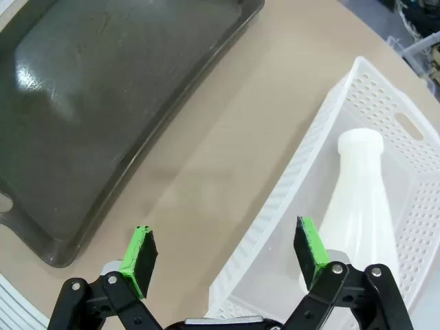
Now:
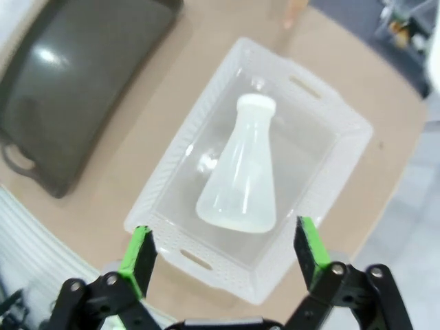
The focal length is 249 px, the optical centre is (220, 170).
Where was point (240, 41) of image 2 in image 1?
[357, 62]
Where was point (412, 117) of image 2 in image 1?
out of view
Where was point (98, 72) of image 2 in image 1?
[132, 73]
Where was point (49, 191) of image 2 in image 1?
[39, 253]
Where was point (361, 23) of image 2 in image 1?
hidden
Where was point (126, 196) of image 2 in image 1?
[171, 267]
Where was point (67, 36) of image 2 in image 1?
[85, 20]
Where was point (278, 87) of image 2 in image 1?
[371, 124]
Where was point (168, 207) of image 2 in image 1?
[239, 282]
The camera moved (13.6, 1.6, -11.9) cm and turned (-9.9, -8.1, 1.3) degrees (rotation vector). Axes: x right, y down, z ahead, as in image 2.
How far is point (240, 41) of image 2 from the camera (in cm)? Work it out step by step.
In image 1: (357, 62)
Lens distortion: too large to triangulate
Depth ≈ 28.0 cm
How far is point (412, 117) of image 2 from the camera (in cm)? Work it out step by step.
In image 1: out of view, so can't triangulate
Depth ≈ 35.6 cm
